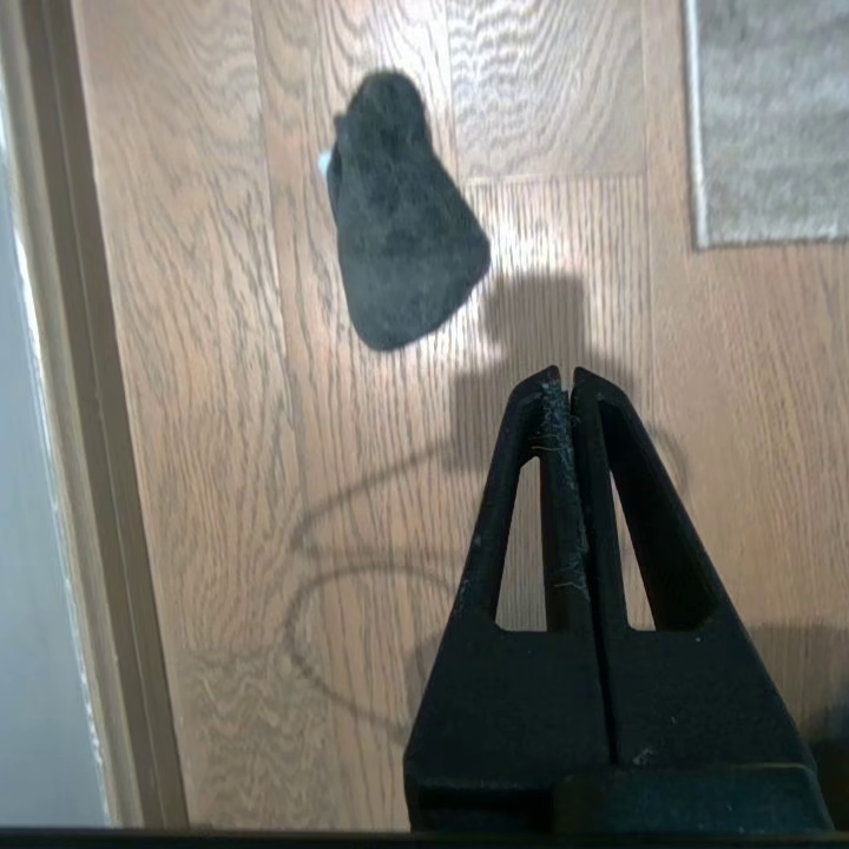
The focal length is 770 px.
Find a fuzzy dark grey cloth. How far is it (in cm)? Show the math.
Position in the image: (413, 243)
Endpoints: (342, 116), (440, 325)
Span in pixels = √((440 - 342)² + (325 - 116)²) = 231 px
Real span ≈ 14.4 cm
Distance = focal length · real span / span in pixels = 770 · 14.4 / 231 = 48.0 cm
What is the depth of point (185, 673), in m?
0.573
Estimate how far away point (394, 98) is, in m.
0.450
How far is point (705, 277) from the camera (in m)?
0.527
